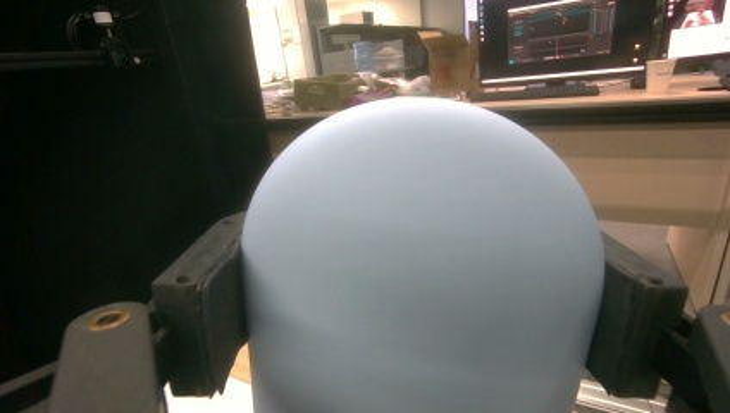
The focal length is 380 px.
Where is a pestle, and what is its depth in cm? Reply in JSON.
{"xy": [422, 258], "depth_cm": 6.7}
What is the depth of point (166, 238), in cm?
127.2
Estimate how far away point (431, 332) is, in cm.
6.8
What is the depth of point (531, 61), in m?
1.573
